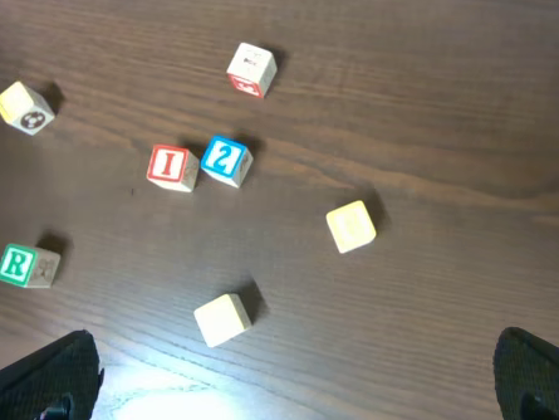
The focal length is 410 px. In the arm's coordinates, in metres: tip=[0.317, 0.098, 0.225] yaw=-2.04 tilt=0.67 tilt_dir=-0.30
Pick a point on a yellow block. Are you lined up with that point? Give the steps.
Yellow block: at (351, 225)
Going straight down, the gripper lands at: (328, 323)
Gap right in the image: about 0.018 m
Gap up in the image: about 0.072 m
Image right, in the arm's axes = (cos(yaw), sin(yaw)) = (cos(-2.04), sin(-2.04)) = (-0.452, -0.892)
Image up, in the arm's axes = (-sin(yaw), cos(yaw)) = (0.892, -0.452)
Move = gap right * image right + gap up * image up = 0.018 * (-0.452, -0.892) + 0.072 * (0.892, -0.452) = (0.056, -0.049) m
Goal = tip + move = (0.317, 0.098) + (0.056, -0.049) = (0.373, 0.049) m
Distance to move = sqrt(0.056^2 + (-0.049)^2) = 0.074 m
Lined up (within 0.02 m)? 0.074 >= 0.02, so no
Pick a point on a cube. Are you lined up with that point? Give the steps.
Cube: at (253, 67)
Going straight down, the gripper lands at: (328, 323)
Gap right in the image: about -0.059 m
Gap up in the image: about 0.207 m
Image right, in the arm's axes = (cos(yaw), sin(yaw)) = (cos(-2.04), sin(-2.04)) = (-0.452, -0.892)
Image up, in the arm's axes = (-sin(yaw), cos(yaw)) = (0.892, -0.452)
Move = gap right * image right + gap up * image up = -0.059 * (-0.452, -0.892) + 0.207 * (0.892, -0.452) = (0.211, -0.041) m
Goal = tip + move = (0.317, 0.098) + (0.211, -0.041) = (0.528, 0.057) m
Distance to move = sqrt(0.211^2 + (-0.041)^2) = 0.215 m
Lined up (within 0.02 m)? 0.215 >= 0.02, so no
